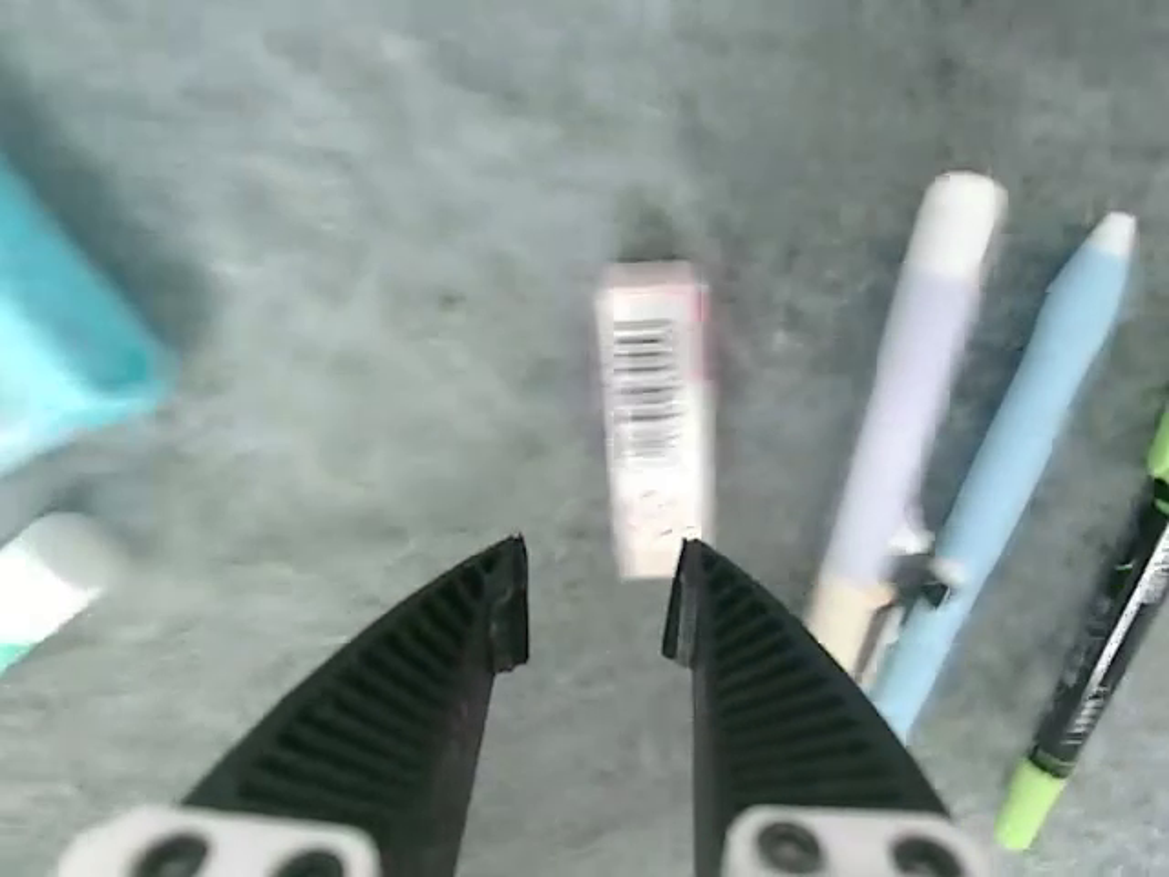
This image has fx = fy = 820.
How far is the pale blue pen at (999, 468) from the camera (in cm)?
14.9
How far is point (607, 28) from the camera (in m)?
0.13
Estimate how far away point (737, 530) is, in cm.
17.5
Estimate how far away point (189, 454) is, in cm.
17.4
